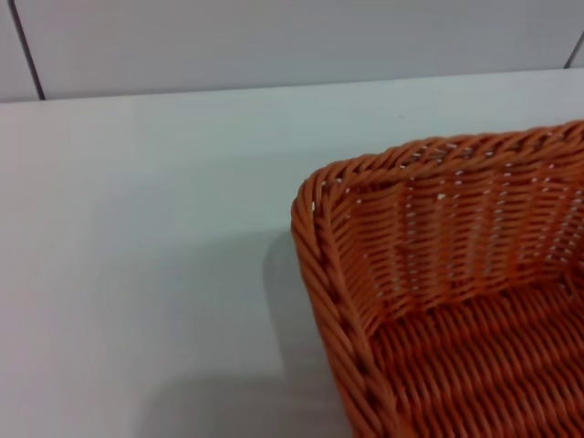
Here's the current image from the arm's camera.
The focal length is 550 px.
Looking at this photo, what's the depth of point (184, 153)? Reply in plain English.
It's about 0.457m away.

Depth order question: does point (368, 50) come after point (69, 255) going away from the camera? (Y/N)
Y

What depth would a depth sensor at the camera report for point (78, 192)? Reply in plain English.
Its depth is about 0.420m.

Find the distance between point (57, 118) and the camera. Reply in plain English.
It's 0.475m away.

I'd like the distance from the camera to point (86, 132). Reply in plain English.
Looks like 0.466m.

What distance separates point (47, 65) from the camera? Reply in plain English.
Its depth is about 0.478m.

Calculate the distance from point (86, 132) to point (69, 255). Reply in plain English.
That's roughly 0.129m.

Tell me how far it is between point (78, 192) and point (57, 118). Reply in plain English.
approx 0.094m

